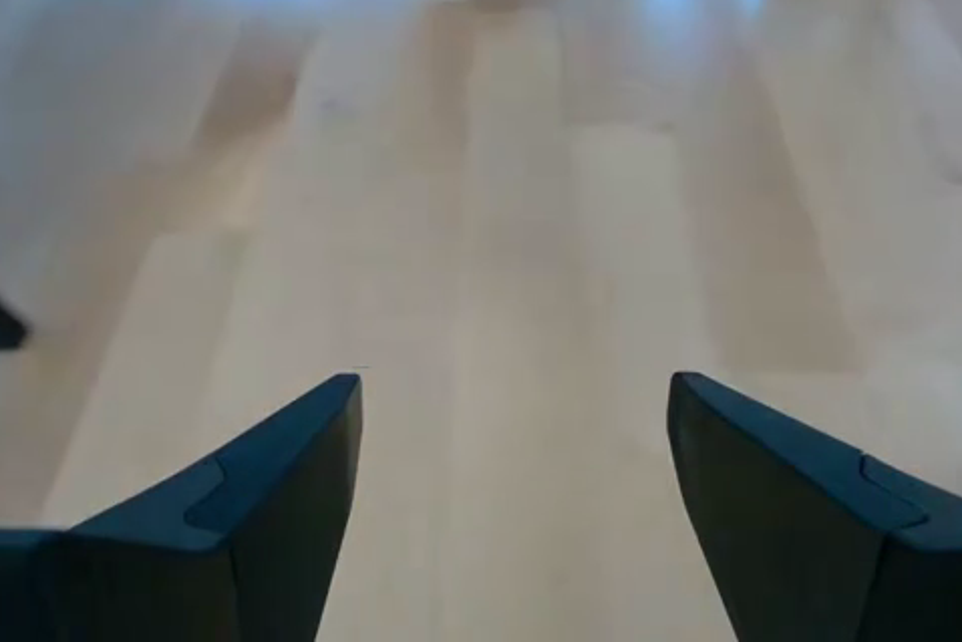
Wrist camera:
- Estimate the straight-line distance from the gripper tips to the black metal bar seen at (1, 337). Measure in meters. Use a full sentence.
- The fingertips are 0.249 metres from the black metal bar seen at (1, 337).
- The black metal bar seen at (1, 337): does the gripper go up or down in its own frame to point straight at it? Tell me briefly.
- Move the gripper down.
